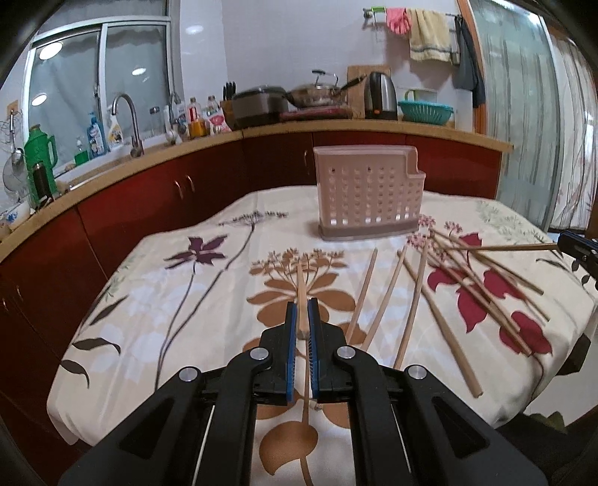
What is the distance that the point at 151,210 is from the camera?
2.105 feet

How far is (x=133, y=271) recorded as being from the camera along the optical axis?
0.35 metres

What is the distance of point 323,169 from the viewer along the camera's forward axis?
31.8 centimetres

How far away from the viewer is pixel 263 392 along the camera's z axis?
0.06 metres

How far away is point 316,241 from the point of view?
0.38 m

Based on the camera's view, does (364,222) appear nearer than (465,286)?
No

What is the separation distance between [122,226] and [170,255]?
361mm

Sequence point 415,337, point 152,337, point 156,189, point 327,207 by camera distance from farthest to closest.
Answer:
1. point 156,189
2. point 327,207
3. point 152,337
4. point 415,337

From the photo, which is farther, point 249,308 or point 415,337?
point 249,308

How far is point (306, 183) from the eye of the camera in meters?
0.95

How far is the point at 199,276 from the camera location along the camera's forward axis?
325 millimetres

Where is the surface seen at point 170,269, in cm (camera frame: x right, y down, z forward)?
(-22.3, 3.0, 34.6)

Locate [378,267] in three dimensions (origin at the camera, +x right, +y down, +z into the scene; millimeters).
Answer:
(109, 23, 308)

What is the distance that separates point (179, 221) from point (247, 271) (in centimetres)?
57.7

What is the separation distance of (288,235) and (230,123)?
3.457ft

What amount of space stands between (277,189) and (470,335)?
647 mm

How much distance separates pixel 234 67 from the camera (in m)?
1.27
